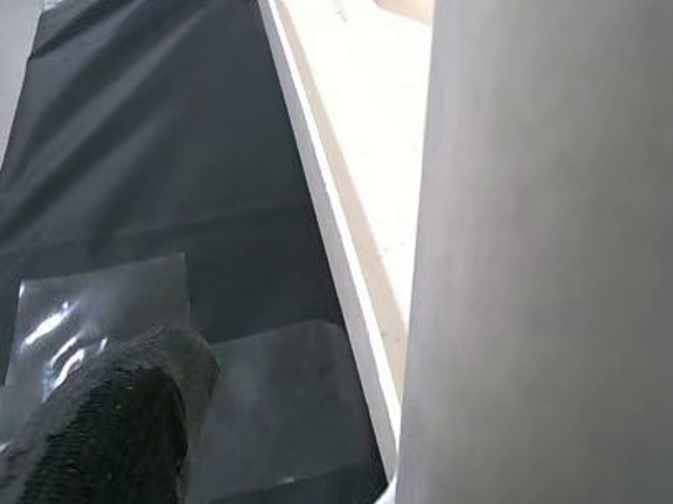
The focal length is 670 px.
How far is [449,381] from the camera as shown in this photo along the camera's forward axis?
66 millimetres

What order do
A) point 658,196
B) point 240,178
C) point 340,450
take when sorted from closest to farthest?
point 658,196 → point 340,450 → point 240,178

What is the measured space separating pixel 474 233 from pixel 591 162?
0.013 metres

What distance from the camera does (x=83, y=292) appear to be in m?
0.257

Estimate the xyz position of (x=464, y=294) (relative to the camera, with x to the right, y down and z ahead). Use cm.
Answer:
(1.2, 0.4, 6.2)

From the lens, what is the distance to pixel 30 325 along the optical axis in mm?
250

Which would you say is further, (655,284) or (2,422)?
(2,422)

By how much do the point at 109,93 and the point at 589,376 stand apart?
0.376m

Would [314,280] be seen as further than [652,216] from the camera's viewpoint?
Yes

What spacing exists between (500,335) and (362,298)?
0.424 feet

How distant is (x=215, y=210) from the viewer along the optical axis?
0.937 ft

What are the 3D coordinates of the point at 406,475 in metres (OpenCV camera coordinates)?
(0.009, 0.028, 0.083)

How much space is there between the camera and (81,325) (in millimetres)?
243

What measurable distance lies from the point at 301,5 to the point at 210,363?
0.381 m

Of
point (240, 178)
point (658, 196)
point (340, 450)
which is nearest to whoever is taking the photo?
point (658, 196)

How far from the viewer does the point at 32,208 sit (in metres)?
0.311

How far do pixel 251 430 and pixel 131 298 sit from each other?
0.080 meters

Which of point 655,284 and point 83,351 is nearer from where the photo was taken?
point 655,284

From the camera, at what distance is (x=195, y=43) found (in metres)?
0.430

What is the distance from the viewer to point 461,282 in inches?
2.44

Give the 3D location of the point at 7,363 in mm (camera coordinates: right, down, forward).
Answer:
(-113, 38, 236)

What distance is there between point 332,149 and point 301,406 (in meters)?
0.136

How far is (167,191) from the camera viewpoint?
301 mm
